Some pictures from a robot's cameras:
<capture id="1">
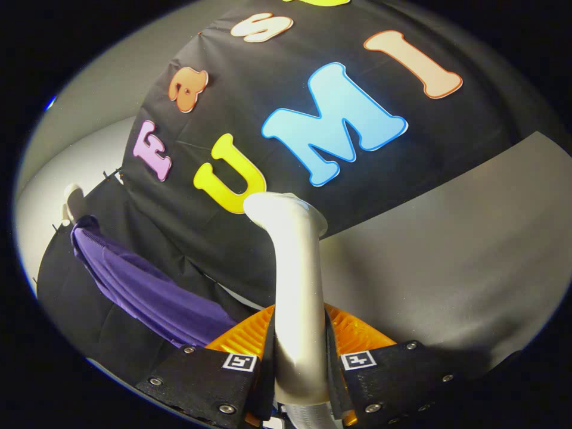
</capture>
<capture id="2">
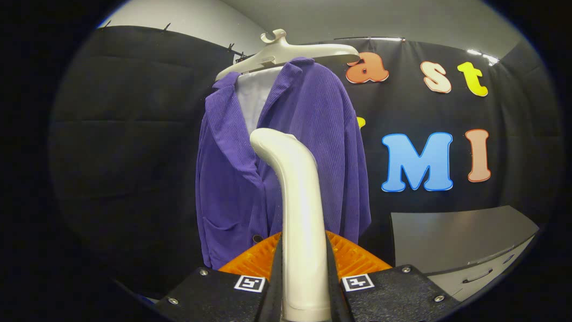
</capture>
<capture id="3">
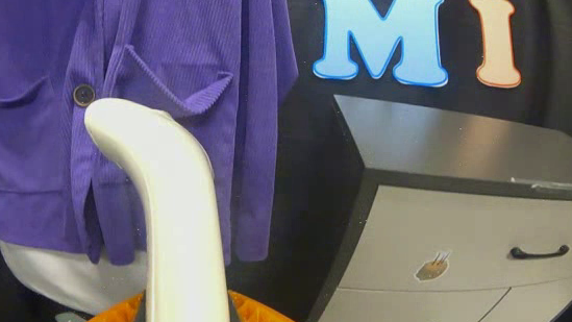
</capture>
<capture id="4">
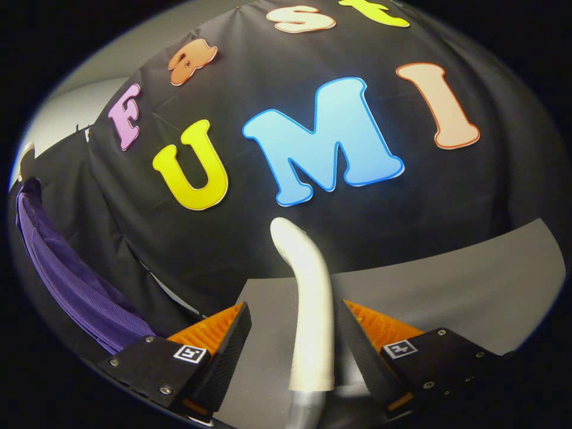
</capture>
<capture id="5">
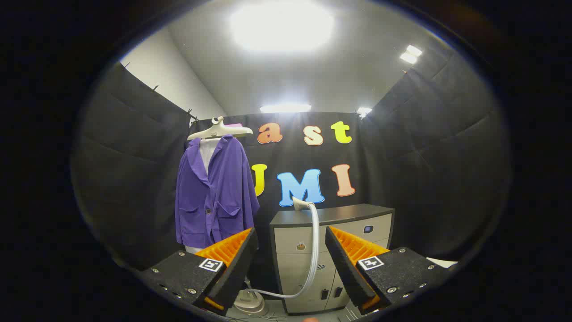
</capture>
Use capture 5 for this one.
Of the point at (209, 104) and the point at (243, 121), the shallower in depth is the point at (243, 121).
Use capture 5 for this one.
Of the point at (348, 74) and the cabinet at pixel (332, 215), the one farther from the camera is the point at (348, 74).
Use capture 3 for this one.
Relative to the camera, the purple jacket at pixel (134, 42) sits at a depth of 0.257 meters.
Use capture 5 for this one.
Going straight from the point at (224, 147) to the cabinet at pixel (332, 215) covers 0.581 meters.
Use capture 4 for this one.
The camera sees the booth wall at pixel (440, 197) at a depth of 0.379 meters.
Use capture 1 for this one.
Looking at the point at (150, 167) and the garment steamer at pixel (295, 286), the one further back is the point at (150, 167).
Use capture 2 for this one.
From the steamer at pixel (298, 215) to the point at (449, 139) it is 0.855 meters.
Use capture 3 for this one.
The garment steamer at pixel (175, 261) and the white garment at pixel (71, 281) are 0.353 meters apart.
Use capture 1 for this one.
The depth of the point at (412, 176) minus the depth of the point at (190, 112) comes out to -0.182 meters.
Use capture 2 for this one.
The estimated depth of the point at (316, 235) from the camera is 0.108 meters.
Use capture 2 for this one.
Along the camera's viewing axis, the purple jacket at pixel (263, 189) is 0.290 meters out.
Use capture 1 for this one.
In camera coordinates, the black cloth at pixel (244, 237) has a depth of 0.872 meters.
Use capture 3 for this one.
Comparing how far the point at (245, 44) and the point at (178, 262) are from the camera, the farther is the point at (245, 44).
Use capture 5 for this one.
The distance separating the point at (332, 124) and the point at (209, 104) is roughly 2.714 meters.
